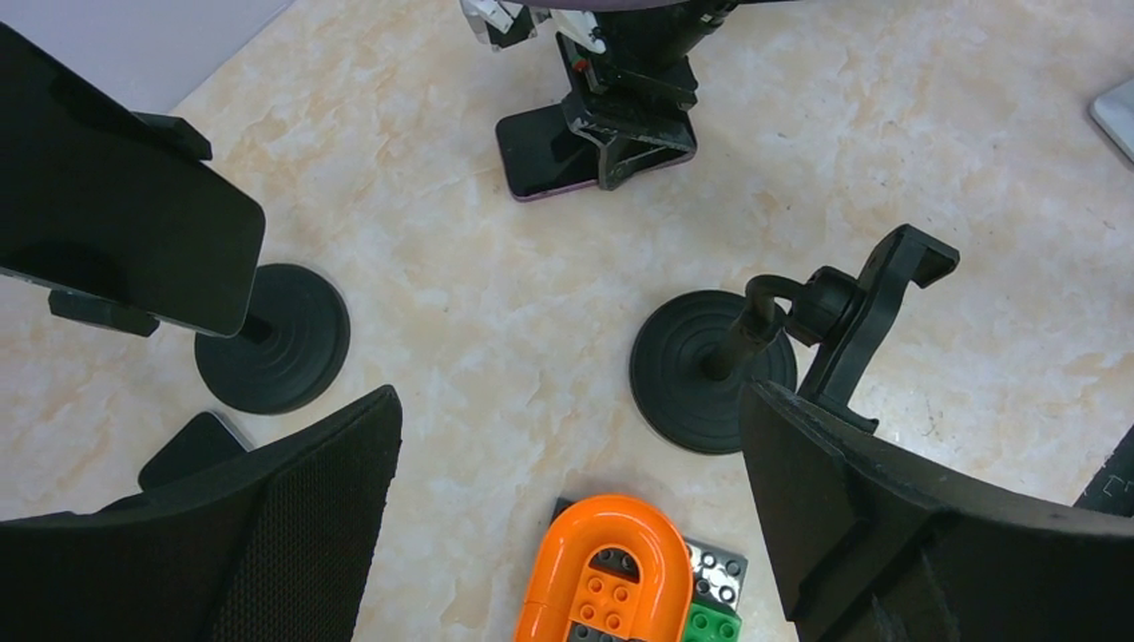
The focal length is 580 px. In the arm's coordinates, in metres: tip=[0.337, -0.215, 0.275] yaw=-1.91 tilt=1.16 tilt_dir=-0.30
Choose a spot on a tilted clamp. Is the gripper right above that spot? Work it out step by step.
Tilted clamp: at (876, 301)
Going straight down, the gripper lands at: (612, 457)
Offset right in the image ≈ 0.096 m
Offset up in the image ≈ 0.036 m
Image right, in the arm's axes = (cos(yaw), sin(yaw)) = (cos(-1.91), sin(-1.91)) = (-0.333, -0.943)
Image up, in the arm's axes = (-sin(yaw), cos(yaw)) = (0.943, -0.333)
Move = offset right × image right + offset up × image up = 0.096 × (-0.333, -0.943) + 0.036 × (0.943, -0.333) = (0.002, -0.103) m
New position = tip + move = (0.337, -0.215) + (0.002, -0.103) = (0.339, -0.318) m
Distance to move = √(0.002² + (-0.103)²) = 0.103 m
Lined up (within 0.02 m)? 0.103 ≥ 0.02, so no
